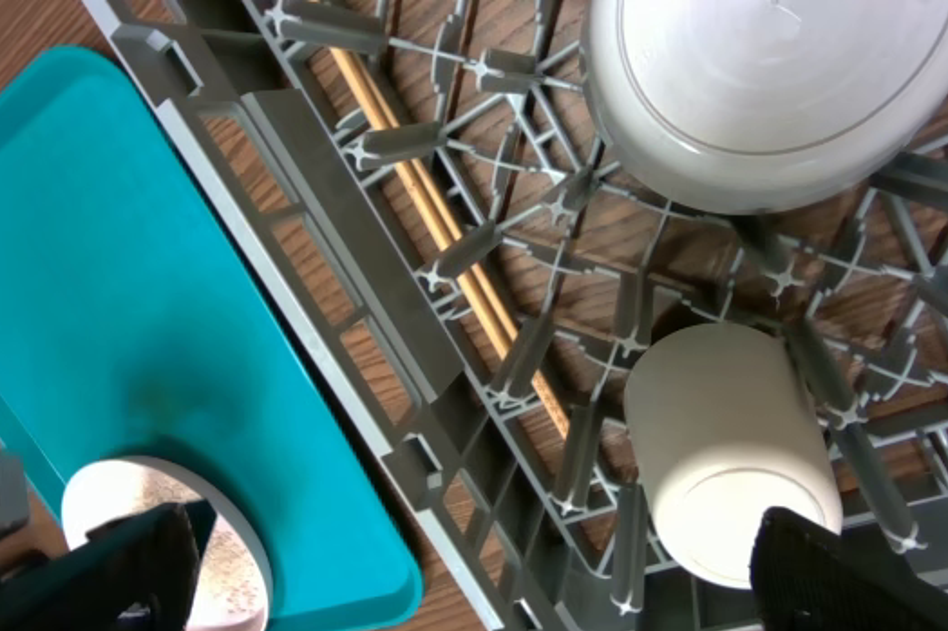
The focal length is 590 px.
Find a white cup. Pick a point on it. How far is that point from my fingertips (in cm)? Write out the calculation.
Where the fingertips would meet: pixel (469, 538), depth ≈ 9.5 cm
White cup: pixel (729, 443), depth ≈ 18.2 cm
Ahead = object depth - fingertip depth = 18.2 - 9.5 = 8.7 cm
Right of the fingertips ≈ 8.1 cm
Down from the fingertips ≈ 0.3 cm
Straight-line distance = √(ahead² + right² + down²) = √(8.7² + 8.1² + 0.3²) = 11.9 cm
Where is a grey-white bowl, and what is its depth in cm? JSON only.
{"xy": [782, 91], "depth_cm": 15.4}
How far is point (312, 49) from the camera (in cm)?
28.7
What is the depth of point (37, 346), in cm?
42.9
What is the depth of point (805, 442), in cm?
18.4
